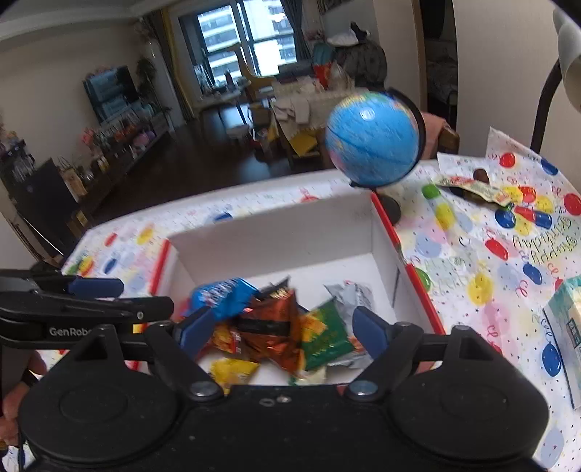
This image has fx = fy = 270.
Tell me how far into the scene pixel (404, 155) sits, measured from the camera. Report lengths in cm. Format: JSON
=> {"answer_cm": 32.0}
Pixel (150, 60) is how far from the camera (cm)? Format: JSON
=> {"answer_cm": 331.6}
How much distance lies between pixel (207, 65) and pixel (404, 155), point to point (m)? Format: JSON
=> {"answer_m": 5.095}
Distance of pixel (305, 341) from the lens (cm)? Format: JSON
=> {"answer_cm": 26.9}
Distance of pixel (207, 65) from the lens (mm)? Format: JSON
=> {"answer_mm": 3973}
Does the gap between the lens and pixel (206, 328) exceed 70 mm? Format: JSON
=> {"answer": true}
